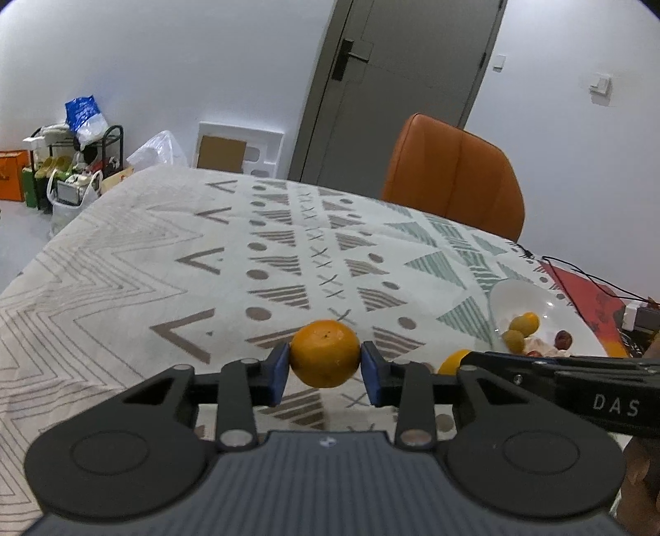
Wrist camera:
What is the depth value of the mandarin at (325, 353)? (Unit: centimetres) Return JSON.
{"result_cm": 13.1}
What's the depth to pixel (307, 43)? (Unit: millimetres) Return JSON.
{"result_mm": 1185}
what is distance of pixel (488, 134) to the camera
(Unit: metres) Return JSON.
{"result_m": 1.297}
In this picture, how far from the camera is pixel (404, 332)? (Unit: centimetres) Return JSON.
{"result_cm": 24.5}
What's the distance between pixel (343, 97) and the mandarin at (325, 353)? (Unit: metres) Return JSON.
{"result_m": 1.560}
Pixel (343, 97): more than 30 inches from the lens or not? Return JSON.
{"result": true}
